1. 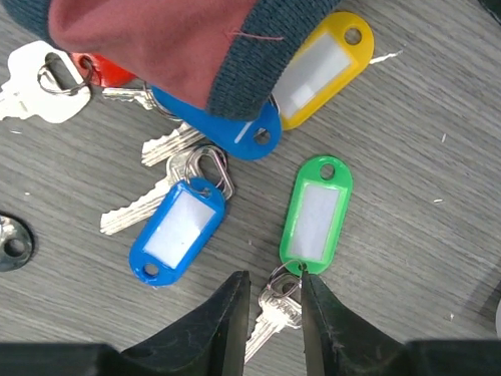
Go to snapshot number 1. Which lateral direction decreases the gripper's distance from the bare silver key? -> Left.
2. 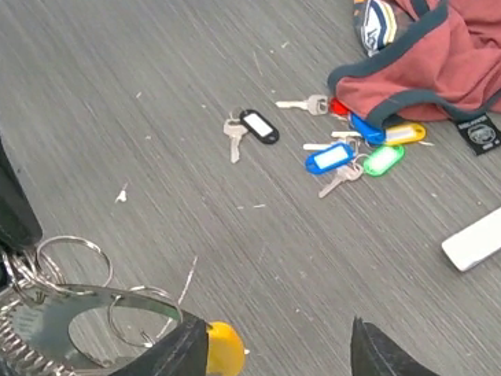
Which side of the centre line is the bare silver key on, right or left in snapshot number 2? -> Right.
